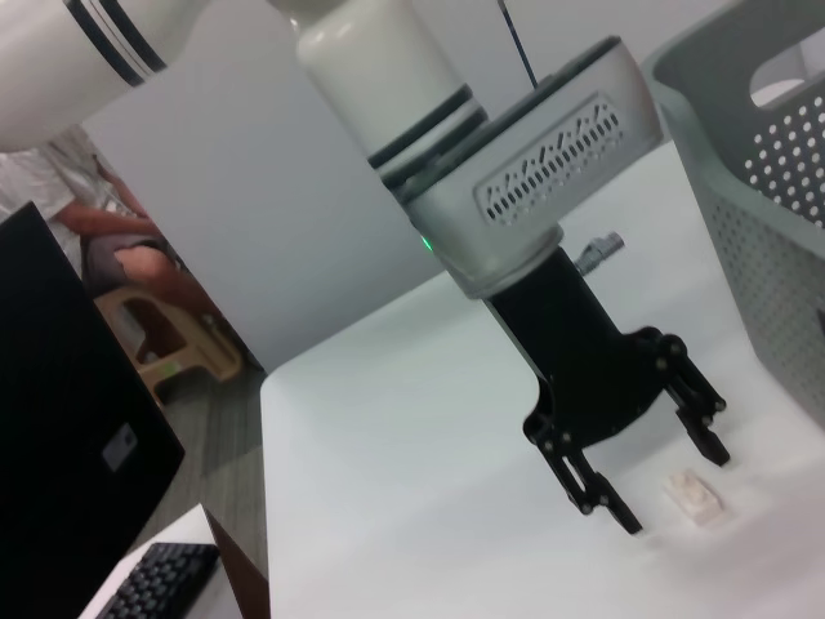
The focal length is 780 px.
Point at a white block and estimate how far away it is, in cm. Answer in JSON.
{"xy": [692, 495], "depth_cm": 41.5}
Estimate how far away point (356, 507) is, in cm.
54.9
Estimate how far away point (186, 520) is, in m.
1.027
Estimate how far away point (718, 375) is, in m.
0.480
